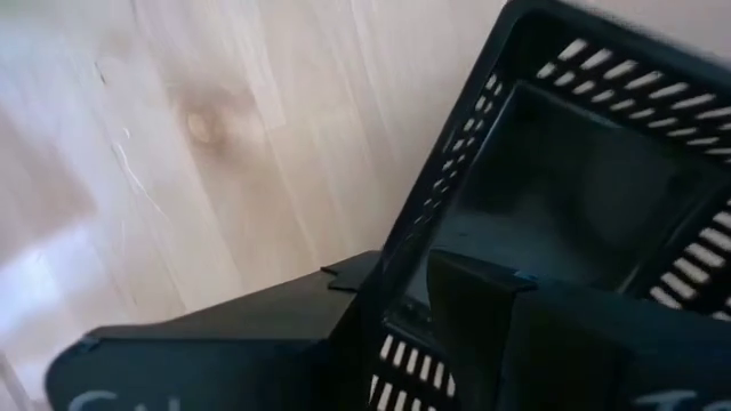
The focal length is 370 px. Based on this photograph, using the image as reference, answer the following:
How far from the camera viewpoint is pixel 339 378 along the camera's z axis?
0.163 ft

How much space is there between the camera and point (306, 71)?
16.6 cm

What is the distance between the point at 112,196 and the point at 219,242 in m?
0.073

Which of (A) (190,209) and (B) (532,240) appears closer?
(B) (532,240)

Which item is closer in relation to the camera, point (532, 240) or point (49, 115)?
point (532, 240)

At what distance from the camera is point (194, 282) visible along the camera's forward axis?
0.214m

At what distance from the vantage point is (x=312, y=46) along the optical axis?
16.2 centimetres

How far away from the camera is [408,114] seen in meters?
0.159

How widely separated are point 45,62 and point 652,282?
31.6 centimetres

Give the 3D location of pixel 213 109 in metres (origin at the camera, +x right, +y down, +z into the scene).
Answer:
(-0.077, -0.050, 0.182)

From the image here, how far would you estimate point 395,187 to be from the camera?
168 millimetres

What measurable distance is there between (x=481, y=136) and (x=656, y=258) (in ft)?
0.278

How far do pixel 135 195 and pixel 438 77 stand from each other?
0.178 m

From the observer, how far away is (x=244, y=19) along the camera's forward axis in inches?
6.56

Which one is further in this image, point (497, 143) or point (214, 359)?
point (497, 143)

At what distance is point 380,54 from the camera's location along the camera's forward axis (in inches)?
6.12

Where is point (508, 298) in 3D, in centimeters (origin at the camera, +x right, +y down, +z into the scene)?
(2.3, 1.5, 6.1)

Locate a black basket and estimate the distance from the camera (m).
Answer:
(594, 195), 0.145 m
